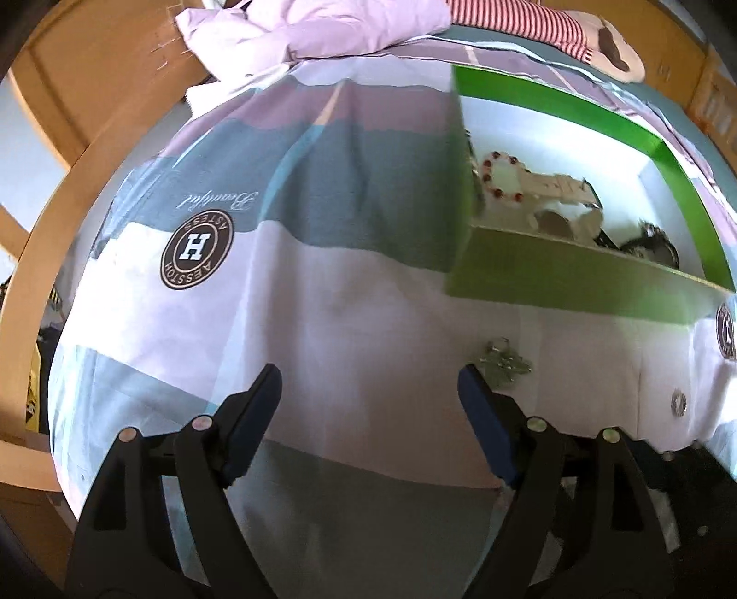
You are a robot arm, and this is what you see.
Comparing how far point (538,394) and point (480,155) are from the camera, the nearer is point (538,394).
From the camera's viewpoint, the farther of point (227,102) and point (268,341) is point (227,102).
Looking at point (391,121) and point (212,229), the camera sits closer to point (212,229).
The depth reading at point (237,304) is 183 millimeters.
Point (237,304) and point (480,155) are 240 millimeters apart.
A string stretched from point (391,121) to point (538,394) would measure 280 millimeters.
